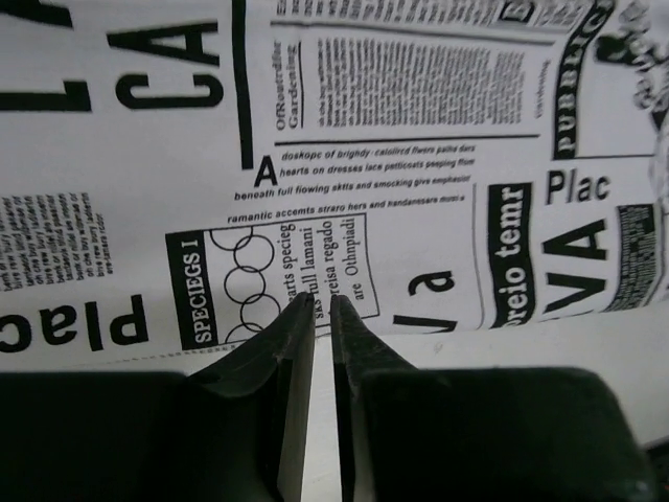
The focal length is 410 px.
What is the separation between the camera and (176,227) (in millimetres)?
184

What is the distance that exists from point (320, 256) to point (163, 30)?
0.120m

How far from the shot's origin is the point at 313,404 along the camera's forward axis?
24.8 cm

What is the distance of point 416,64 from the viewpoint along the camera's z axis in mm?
207

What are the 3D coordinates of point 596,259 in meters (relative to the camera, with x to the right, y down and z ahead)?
(0.170, 0.002, 0.266)

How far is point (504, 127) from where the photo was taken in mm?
229

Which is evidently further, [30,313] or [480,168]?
[480,168]

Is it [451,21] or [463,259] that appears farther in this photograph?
[463,259]

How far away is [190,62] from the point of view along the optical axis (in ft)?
0.559

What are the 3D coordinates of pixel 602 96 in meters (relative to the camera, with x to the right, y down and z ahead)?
(0.166, -0.100, 0.253)

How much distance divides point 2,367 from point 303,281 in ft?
0.432

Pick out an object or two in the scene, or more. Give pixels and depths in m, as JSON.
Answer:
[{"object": "printed fabric", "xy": [418, 158], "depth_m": 0.217}]

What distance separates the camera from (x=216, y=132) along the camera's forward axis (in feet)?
0.596

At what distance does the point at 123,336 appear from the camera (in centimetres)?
18.2

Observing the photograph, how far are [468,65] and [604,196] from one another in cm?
13.0

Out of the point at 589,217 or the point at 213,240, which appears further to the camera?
the point at 589,217

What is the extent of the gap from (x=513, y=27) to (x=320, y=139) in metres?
0.126

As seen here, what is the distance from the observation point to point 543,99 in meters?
0.237
